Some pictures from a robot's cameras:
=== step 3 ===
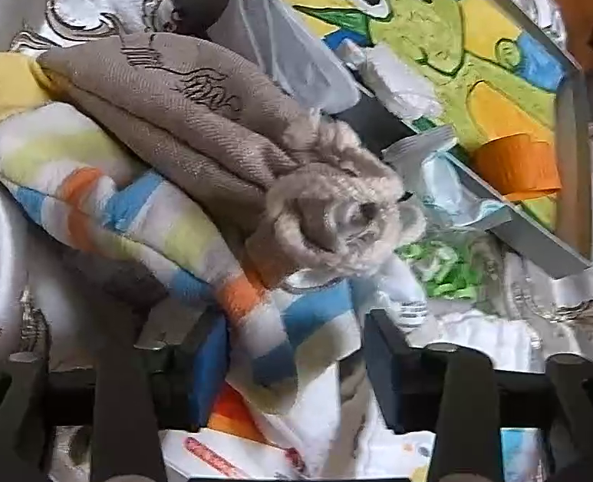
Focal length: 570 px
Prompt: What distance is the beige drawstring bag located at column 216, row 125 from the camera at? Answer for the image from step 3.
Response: Roughly 6.6 inches from the viewpoint.

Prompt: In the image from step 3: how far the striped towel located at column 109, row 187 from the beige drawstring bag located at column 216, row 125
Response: Best guess: 1.5 inches.

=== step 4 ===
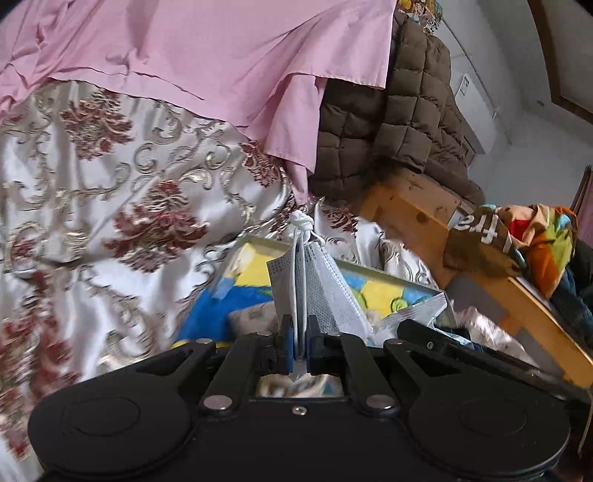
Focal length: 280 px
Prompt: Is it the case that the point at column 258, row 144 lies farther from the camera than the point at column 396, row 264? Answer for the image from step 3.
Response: No.

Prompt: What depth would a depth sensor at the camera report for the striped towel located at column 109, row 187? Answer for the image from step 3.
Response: Estimated at 6.7 inches.

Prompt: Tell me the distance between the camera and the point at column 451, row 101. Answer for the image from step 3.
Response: 17.3 inches from the camera.

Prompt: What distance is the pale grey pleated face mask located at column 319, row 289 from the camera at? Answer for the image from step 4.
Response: It's roughly 6.6 inches from the lens.

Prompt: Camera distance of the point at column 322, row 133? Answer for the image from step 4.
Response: Approximately 27.5 inches.

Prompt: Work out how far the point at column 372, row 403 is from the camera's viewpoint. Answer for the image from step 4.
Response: About 2.3 inches.

